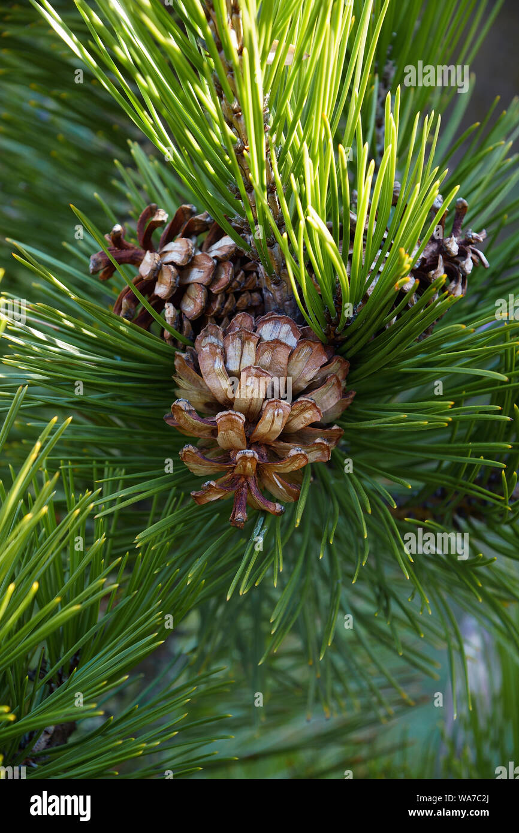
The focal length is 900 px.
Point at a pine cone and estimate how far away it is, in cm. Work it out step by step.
Position in the image: (258, 409)
Opposite edges: (232, 524), (279, 316)
Size in pixels = √((279 − 232)² + (524 − 316)²) = 213 px
Physical size ≈ 7.0 cm
Depth = focal length × physical size / size in pixels = 900 × 7.0 / 213 = 29.6 cm
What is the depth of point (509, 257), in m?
0.363
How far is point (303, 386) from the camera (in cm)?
29.9
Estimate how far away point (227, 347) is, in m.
0.294
